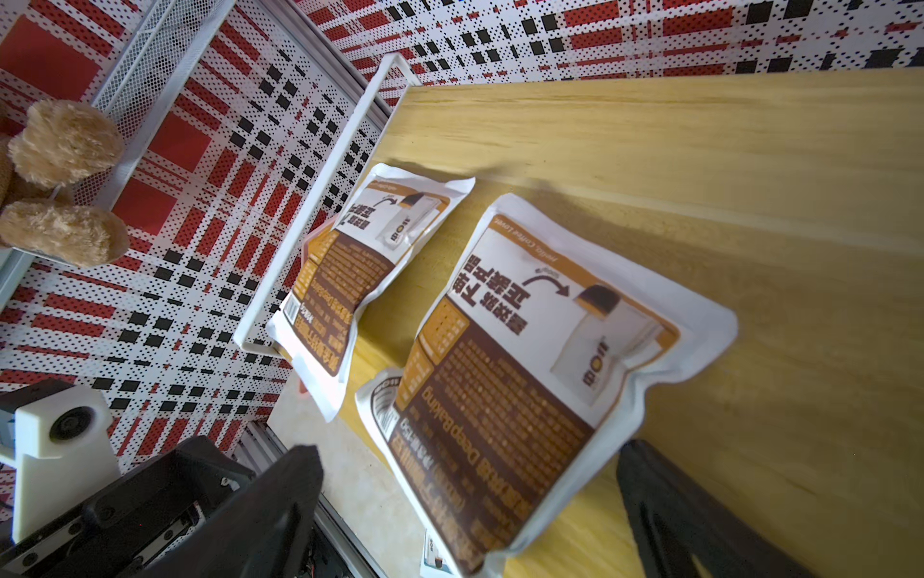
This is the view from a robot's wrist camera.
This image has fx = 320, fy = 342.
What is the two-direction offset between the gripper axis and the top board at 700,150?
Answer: right by 8.7 cm, up by 7.6 cm
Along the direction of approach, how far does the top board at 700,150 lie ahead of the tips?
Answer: 6.8 cm
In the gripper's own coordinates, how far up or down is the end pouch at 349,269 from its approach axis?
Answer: up by 2.3 cm
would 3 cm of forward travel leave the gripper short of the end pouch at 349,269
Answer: yep
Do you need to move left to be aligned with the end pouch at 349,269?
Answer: yep
